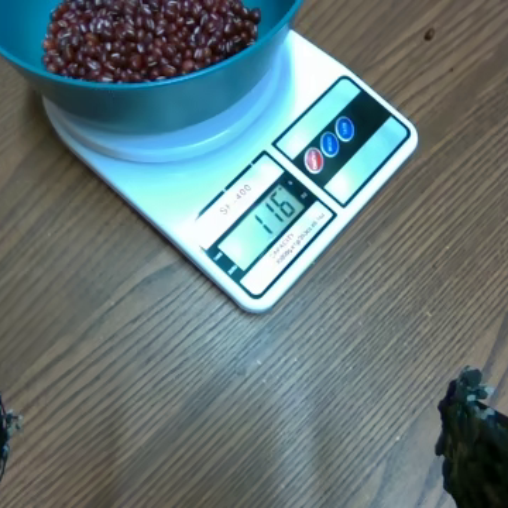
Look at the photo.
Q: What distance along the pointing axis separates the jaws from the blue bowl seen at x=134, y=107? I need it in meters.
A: About 0.136 meters, forward only.
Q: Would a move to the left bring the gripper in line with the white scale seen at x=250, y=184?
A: no
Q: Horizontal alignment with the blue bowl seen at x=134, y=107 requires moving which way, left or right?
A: For the blue bowl seen at x=134, y=107, it's left.
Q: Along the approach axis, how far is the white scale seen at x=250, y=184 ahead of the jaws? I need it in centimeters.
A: 17.8 centimeters.
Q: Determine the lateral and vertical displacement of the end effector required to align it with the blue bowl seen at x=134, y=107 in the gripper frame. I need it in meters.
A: It's 0.041 meters left and 0.042 meters up.
